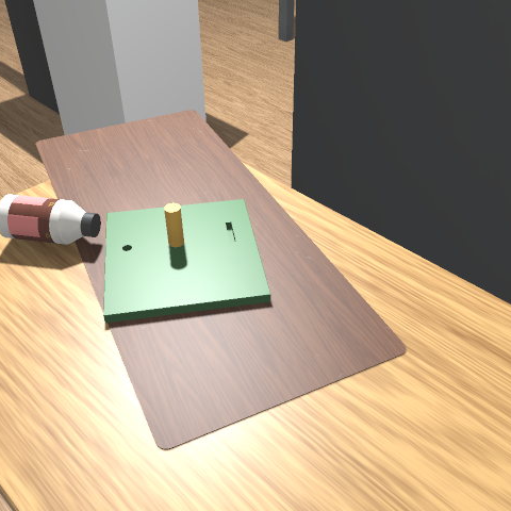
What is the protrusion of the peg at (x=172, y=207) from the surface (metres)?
0.052 m
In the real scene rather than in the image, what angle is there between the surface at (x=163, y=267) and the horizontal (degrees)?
0°
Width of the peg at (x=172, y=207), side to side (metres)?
0.019 m
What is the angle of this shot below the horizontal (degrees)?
39°
